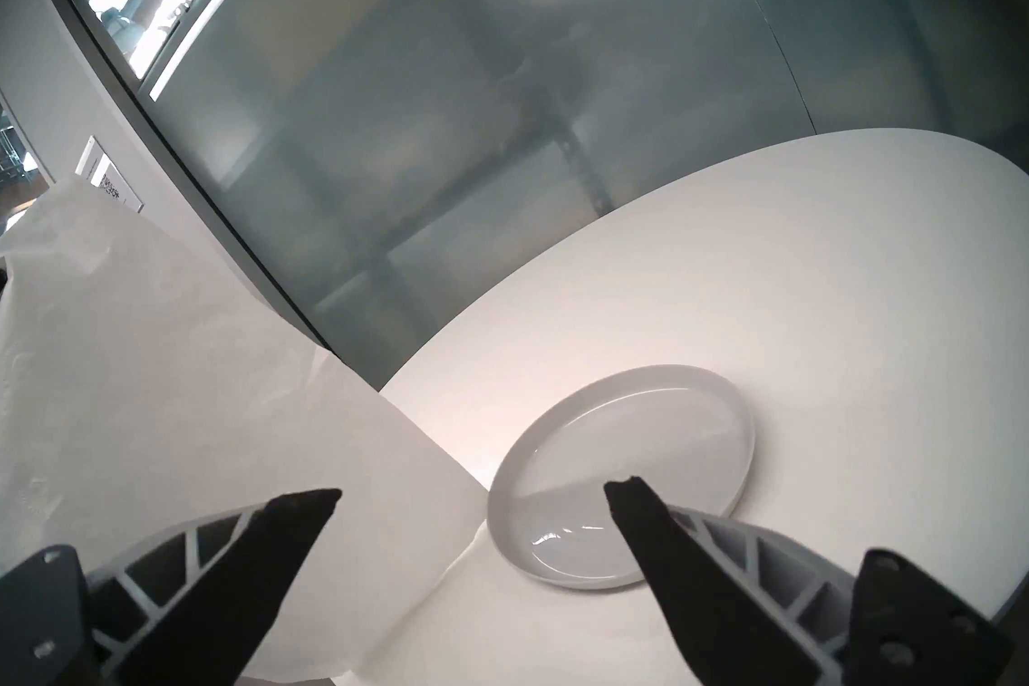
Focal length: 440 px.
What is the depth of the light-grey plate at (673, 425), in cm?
28.0
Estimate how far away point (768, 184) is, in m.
0.518
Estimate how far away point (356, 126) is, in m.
0.997
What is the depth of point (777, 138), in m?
0.758
